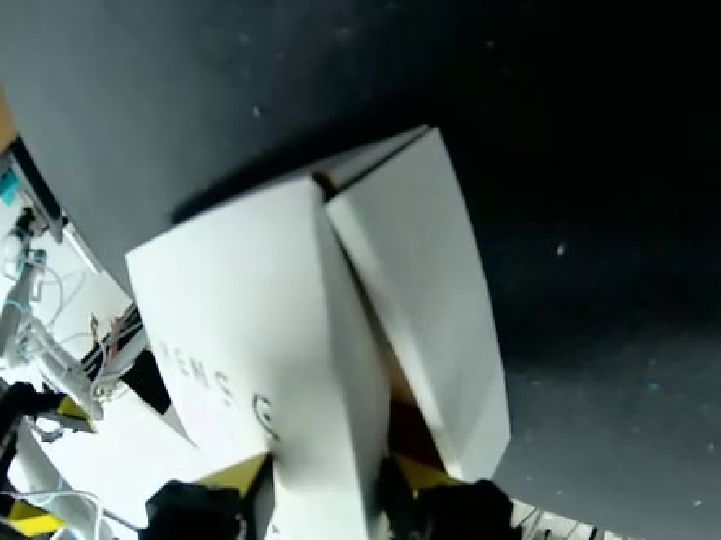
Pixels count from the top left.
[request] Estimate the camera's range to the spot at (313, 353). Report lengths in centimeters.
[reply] About 7.2 centimetres.
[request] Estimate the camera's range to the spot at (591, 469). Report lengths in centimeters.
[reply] About 11.4 centimetres.
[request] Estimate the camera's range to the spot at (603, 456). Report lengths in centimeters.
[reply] About 10.5 centimetres.
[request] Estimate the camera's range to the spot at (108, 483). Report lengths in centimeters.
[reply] About 212.5 centimetres.
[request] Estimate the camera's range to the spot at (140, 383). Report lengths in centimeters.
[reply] About 158.0 centimetres.
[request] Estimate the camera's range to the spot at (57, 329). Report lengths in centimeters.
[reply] About 204.8 centimetres.
